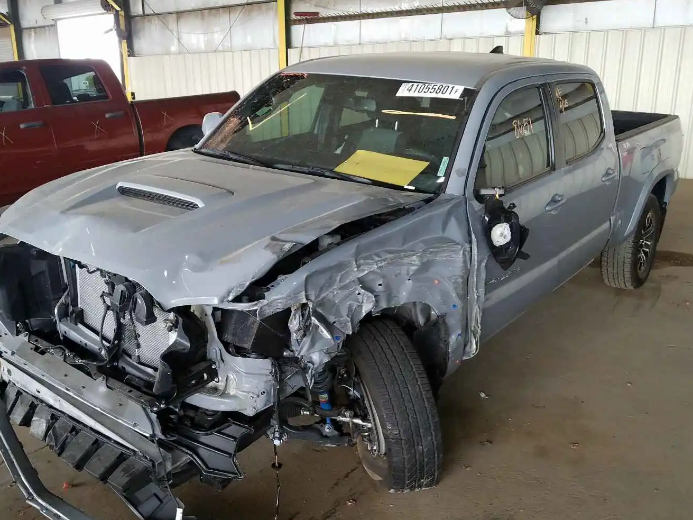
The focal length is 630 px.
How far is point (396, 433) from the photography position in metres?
2.48

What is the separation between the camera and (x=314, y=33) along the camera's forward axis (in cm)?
1226

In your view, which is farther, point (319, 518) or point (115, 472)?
point (319, 518)

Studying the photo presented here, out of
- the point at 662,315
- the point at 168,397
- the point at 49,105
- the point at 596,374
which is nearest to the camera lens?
the point at 168,397

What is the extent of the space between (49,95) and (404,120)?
5.03 m

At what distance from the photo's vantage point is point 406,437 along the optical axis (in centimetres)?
249

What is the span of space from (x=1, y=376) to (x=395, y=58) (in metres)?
2.51

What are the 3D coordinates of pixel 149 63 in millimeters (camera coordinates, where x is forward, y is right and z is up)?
(15052, -4674, 4667)

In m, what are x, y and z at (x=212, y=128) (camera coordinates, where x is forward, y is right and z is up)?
(3.80, -0.81, 0.79)

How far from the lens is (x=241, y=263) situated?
2.09 metres

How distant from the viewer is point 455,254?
8.67ft

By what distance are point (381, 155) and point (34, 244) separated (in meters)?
1.58

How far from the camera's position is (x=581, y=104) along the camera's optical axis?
12.8 ft

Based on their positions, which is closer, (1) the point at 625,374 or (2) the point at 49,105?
(1) the point at 625,374

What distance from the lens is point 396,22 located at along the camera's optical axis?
11.2 m

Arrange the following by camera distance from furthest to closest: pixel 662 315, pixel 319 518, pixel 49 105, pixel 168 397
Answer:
pixel 49 105 → pixel 662 315 → pixel 319 518 → pixel 168 397

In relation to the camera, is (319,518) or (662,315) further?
(662,315)

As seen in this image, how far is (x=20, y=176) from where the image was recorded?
6.42 m

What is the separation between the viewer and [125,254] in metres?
2.18

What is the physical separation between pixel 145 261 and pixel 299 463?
1.33 m

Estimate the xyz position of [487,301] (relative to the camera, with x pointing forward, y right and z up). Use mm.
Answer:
(2982, 662, -194)

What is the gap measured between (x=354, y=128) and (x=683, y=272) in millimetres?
3732

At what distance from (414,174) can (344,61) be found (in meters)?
1.08
